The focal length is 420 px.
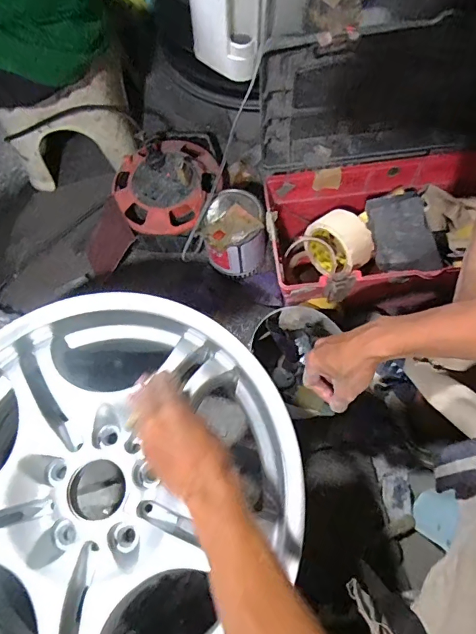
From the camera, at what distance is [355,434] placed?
2.150 ft

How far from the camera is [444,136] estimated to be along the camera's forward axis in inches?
24.90

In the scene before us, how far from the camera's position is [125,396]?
494 millimetres

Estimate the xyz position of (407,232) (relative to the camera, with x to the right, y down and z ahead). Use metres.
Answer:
(0.255, -0.128, 0.631)

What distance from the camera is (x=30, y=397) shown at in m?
0.506

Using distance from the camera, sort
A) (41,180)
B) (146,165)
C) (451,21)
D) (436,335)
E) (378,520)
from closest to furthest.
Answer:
1. (436,335)
2. (451,21)
3. (378,520)
4. (146,165)
5. (41,180)

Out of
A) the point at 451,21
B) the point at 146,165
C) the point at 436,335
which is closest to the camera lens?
the point at 436,335

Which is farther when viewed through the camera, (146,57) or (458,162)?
(146,57)

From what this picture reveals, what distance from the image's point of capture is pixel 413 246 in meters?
0.634

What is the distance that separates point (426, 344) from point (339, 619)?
0.366m

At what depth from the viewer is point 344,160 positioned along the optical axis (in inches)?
25.39

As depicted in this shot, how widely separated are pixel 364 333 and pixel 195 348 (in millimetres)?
209

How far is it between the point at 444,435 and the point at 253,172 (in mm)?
574

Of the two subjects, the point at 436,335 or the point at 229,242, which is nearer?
the point at 436,335

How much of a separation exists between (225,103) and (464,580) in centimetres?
85.7

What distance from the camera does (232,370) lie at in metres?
0.521

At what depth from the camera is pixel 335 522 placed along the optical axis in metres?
0.607

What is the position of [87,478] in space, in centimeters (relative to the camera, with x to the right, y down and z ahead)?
(-22.9, 24.5, 63.7)

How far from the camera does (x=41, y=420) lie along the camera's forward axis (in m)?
0.498

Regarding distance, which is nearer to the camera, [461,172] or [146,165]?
[461,172]

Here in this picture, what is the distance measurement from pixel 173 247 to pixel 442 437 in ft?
1.690

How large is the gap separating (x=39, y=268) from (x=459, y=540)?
0.765 meters

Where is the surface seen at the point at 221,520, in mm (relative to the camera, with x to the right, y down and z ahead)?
(-14, 164, 337)
